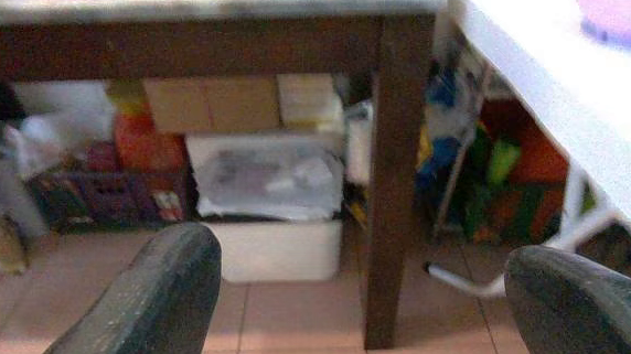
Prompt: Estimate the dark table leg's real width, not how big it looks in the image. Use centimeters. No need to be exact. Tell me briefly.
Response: About 6 cm, judging by the image.

